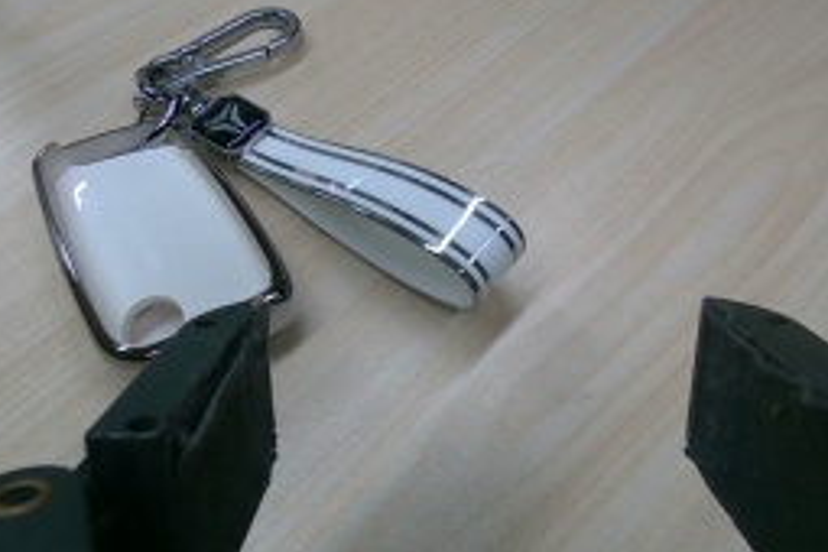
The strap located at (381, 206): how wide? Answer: about 2.3 centimetres
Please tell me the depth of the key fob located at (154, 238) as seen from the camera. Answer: about 15.0 centimetres
